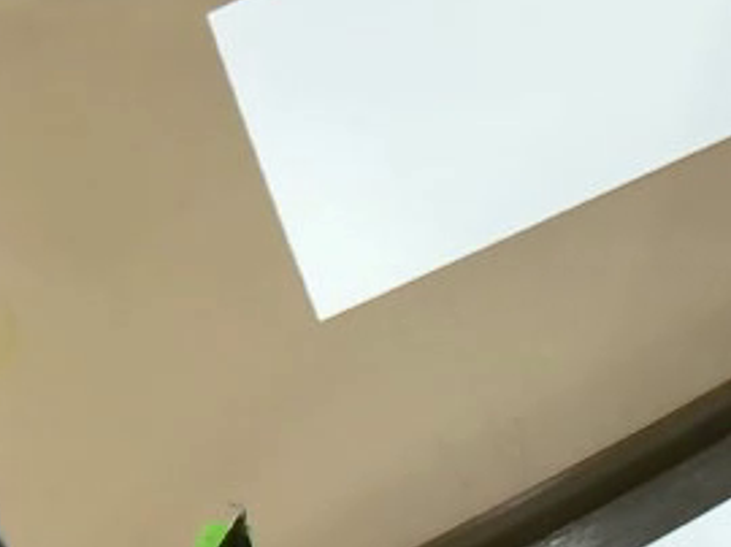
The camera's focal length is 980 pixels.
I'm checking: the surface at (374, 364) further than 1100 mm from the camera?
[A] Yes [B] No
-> B
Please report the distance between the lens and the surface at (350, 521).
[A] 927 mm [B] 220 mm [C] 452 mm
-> C
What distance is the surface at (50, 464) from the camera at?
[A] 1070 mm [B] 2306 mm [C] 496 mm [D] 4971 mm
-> C
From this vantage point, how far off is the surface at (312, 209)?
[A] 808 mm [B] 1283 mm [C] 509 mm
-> C
